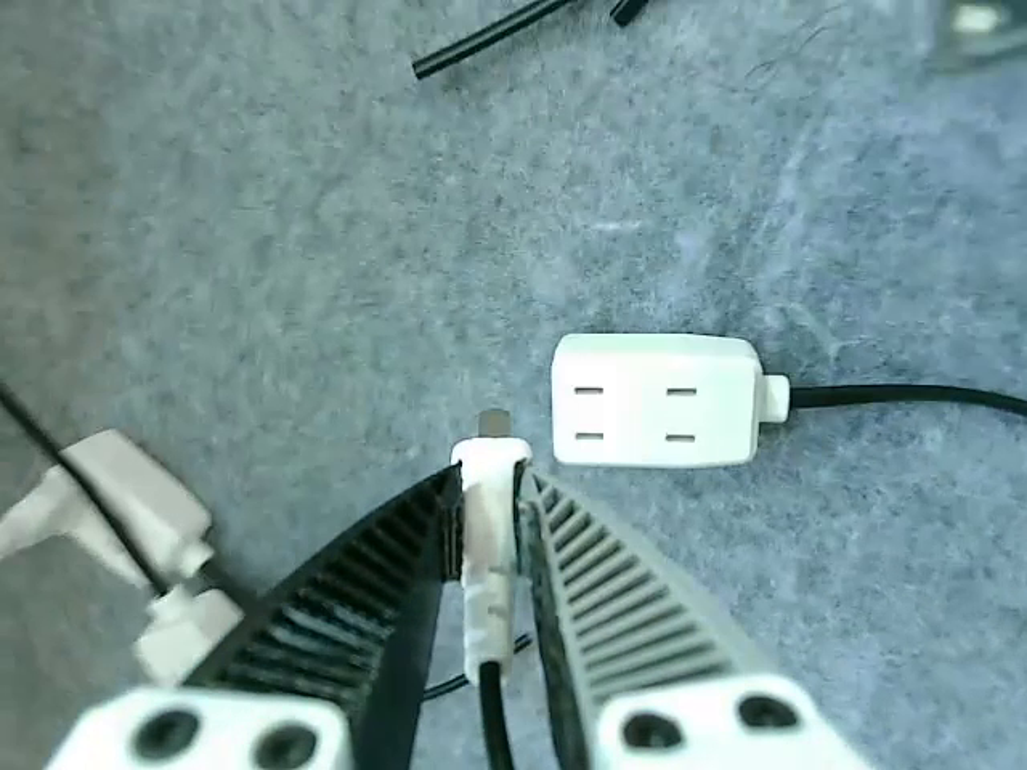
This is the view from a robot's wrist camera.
[request] Figure out the length of the white double-socket outlet block. Give it in inches.
[reply] About 2.2 in.
[request] Give me the direct distance from the white double-socket outlet block at (655, 401) to the white two-prong plug at (487, 549). Give it in inches.
[reply] About 2.5 in.
[request] Pick the nearer of the white double-socket outlet block and the white two-prong plug.
[reply] The white two-prong plug.
